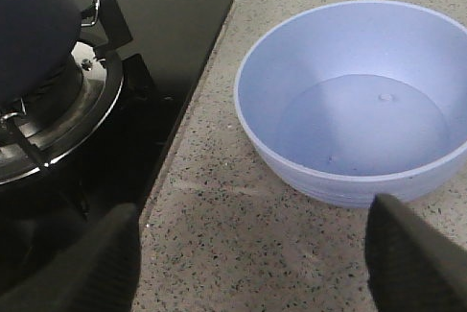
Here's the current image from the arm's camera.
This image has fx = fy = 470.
Aligning the TCP with the light-blue bowl at <366, 102> requires a shift to the right.
The range from the camera to the light-blue bowl at <366, 102> is thirty-four centimetres.
